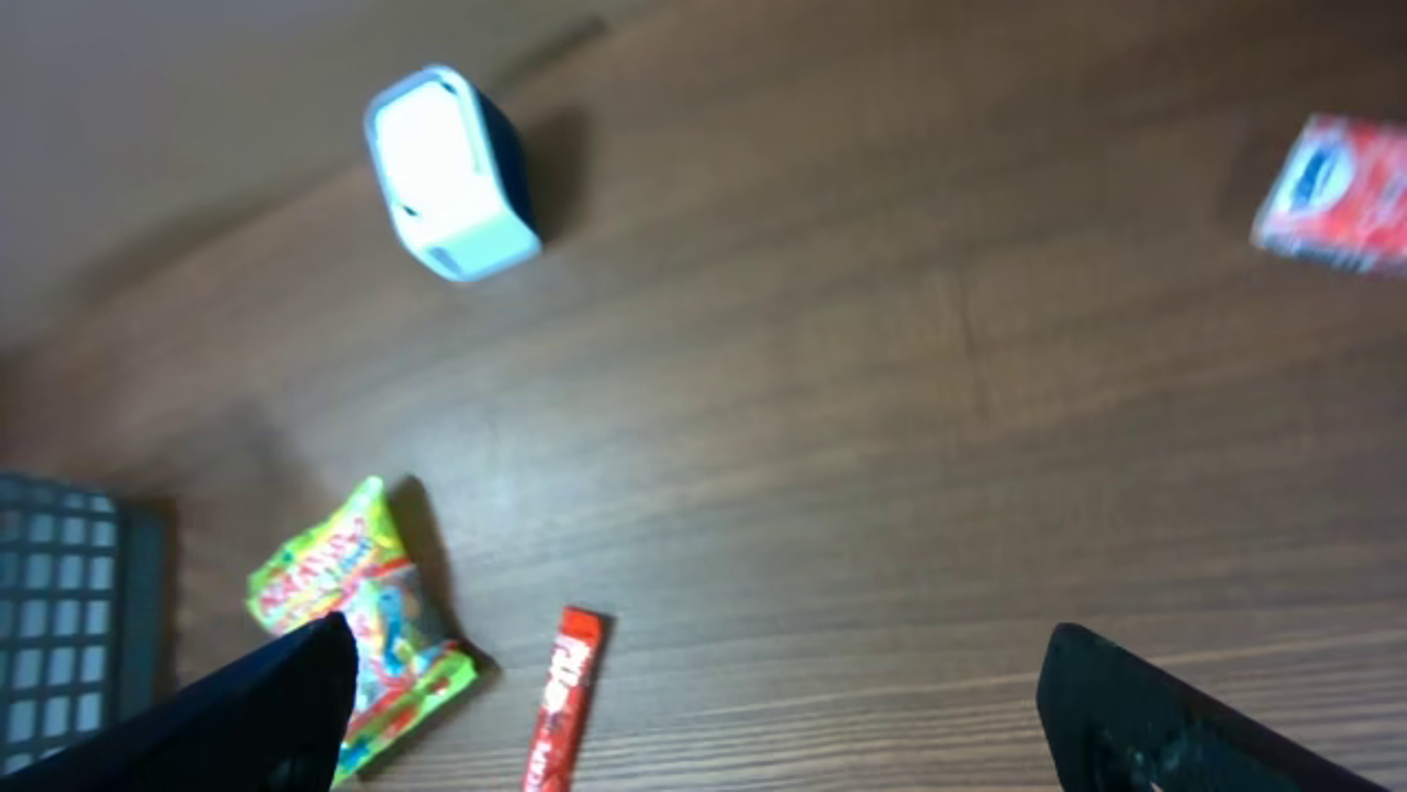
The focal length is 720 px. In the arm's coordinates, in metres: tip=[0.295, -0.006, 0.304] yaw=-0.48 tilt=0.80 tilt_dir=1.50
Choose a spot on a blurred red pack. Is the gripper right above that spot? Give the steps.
Blurred red pack: pixel (1339, 194)
Where the gripper would land: (924, 620)
Gap right in the picture ≈ 0.196 m
Gap up in the picture ≈ 0.183 m
Picture right, in the arm's axes = (cos(yaw), sin(yaw)) = (cos(-0.48), sin(-0.48)) = (0.887, -0.462)
Picture up, in the arm's axes = (-sin(yaw), cos(yaw)) = (0.462, 0.887)
Move = gap right × picture right + gap up × picture up = 0.196 × (0.887, -0.462) + 0.183 × (0.462, 0.887) = (0.258, 0.072) m
Target = tip + move = (0.295, -0.006) + (0.258, 0.072) = (0.553, 0.066) m
Distance to move = √(0.258² + 0.072²) = 0.268 m
Lined up (within 0.02 m)? 0.268 ≥ 0.02, so no
